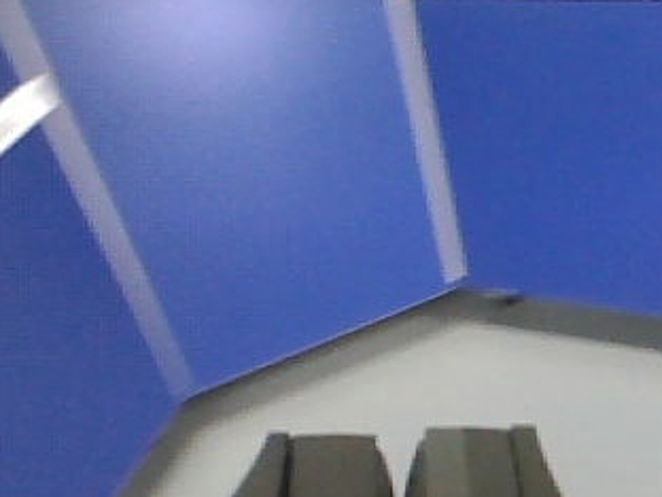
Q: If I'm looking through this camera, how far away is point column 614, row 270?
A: The depth is 1.208 metres.
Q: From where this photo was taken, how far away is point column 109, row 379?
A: The camera is 1.157 metres from point column 109, row 379.
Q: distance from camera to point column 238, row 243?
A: Close to 1.187 metres.
